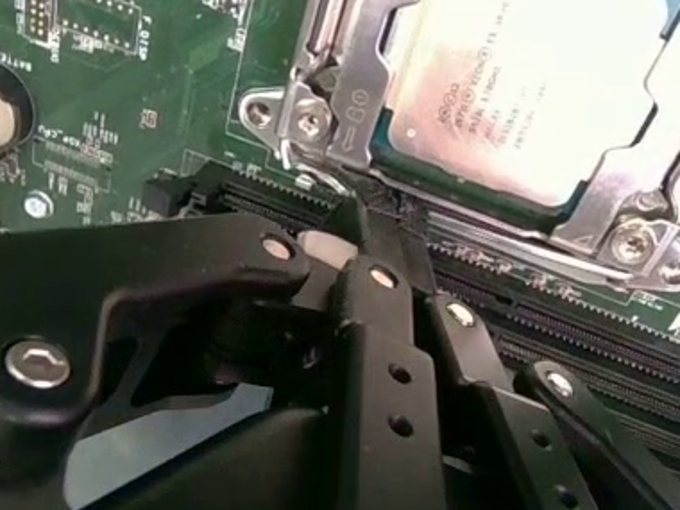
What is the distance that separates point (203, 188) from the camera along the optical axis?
6.13 inches

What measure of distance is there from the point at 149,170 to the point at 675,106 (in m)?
0.114

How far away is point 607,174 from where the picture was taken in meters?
0.135

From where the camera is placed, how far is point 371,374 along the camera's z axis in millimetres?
88

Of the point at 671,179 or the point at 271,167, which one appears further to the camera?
the point at 271,167

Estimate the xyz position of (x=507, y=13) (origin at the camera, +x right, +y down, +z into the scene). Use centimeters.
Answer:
(2.9, -4.2, 12.5)

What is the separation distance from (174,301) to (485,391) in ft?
0.147

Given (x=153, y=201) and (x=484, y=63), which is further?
(x=153, y=201)

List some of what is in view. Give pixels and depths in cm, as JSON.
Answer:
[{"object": "cover", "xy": [618, 201], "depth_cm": 13.8}, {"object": "lever", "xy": [324, 27], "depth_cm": 13.5}, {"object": "cpu", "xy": [534, 67], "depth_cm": 12.8}]

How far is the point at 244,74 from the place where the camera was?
15.2 cm

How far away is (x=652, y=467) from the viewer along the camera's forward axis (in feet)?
0.344

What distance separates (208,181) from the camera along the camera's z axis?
15.8 centimetres

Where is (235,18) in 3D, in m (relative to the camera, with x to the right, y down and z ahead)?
(-0.022, -0.048, 0.146)

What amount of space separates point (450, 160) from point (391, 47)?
2.5 centimetres

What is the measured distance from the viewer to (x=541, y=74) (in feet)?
0.421

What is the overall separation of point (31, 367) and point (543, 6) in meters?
0.100

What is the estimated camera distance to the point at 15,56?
164mm
